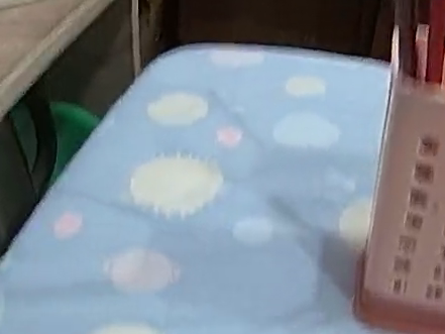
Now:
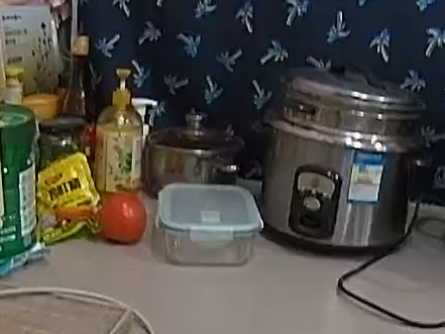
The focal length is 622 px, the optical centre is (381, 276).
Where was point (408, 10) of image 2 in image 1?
out of view
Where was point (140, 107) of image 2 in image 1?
out of view
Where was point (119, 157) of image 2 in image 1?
out of view
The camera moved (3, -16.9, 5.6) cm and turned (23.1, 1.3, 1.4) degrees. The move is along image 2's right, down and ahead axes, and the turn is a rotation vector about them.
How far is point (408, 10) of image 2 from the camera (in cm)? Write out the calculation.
Match in image 1: out of view, so can't triangulate
Depth: about 105.7 cm
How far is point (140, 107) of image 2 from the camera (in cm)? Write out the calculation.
Match in image 1: out of view, so can't triangulate
Depth: about 106.8 cm
